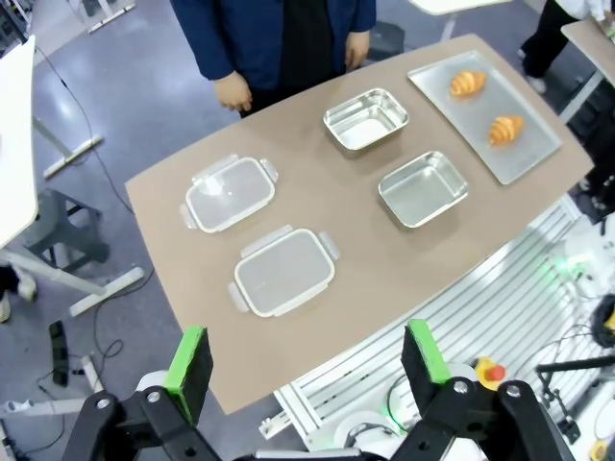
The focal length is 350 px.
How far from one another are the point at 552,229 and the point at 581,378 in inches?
18.13

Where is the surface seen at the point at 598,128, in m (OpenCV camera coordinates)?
(1.835, -0.678, 1.571)

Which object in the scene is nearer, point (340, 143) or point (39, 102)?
point (340, 143)

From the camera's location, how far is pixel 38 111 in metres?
2.05

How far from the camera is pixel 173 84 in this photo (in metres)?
2.03

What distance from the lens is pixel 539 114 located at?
2.732 feet

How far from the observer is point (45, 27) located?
2.48 m

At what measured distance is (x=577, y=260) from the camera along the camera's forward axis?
0.78 meters

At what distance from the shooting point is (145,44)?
2192 millimetres

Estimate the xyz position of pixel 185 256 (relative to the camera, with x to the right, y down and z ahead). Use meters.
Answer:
(-0.263, 0.046, 0.724)

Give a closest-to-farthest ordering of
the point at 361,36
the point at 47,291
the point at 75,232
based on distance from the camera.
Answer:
the point at 361,36
the point at 75,232
the point at 47,291

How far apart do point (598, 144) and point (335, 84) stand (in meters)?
1.90

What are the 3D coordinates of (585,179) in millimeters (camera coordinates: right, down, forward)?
(1806, -367, 1731)

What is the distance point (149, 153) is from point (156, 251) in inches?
53.88

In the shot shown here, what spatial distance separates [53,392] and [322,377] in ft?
5.44

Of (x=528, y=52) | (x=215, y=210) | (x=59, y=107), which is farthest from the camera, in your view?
(x=59, y=107)

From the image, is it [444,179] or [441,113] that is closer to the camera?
[444,179]

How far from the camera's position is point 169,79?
204.4 cm

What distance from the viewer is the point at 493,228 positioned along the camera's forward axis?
730 mm

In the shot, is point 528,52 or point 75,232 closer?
point 75,232

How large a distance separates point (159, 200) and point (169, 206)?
0.04m

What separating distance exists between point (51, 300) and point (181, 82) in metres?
1.57

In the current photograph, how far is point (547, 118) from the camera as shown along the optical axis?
84.5 centimetres
